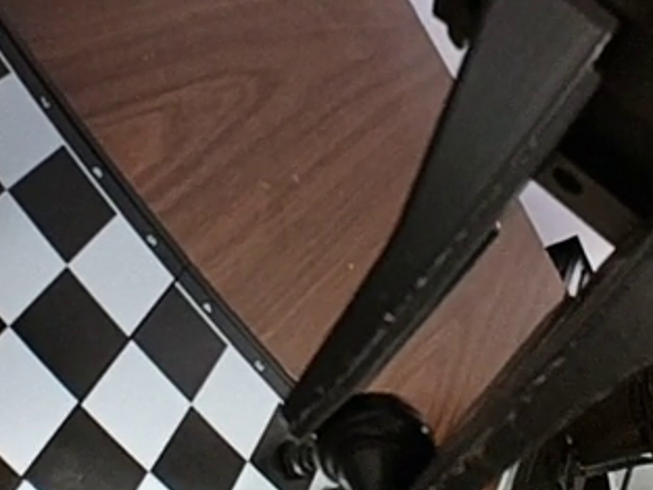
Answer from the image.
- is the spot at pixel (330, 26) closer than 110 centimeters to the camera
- Yes
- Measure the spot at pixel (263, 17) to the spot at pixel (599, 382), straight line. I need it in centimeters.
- 34.1 centimeters
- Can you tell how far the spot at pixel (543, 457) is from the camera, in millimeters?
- 444 millimeters
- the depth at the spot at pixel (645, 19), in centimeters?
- 9.1 centimeters
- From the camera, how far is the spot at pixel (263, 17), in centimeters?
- 38.8 centimeters
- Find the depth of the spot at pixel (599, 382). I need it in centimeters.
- 9.1 centimeters
